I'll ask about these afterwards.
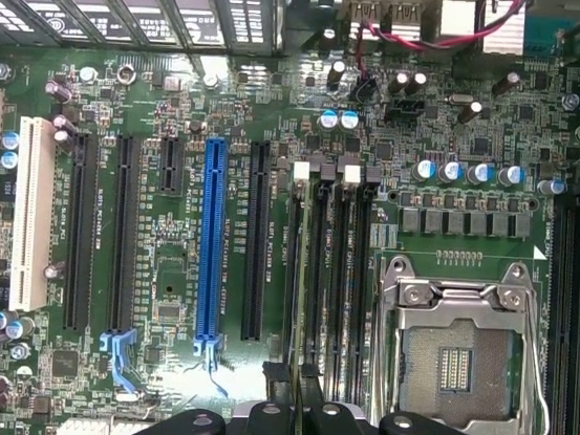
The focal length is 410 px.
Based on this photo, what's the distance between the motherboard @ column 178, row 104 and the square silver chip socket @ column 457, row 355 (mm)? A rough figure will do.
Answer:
175
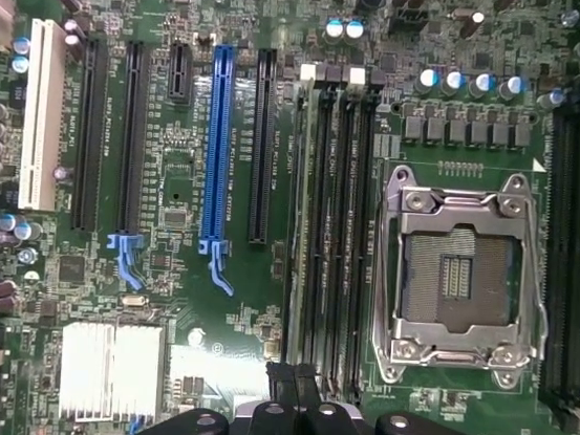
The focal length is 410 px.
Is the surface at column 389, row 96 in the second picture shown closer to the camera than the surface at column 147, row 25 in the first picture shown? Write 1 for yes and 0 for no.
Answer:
0
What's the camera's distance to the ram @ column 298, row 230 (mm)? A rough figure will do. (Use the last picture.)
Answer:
195
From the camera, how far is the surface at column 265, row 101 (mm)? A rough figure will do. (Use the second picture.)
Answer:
195
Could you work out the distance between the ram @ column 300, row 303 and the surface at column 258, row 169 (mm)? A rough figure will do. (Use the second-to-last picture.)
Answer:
63
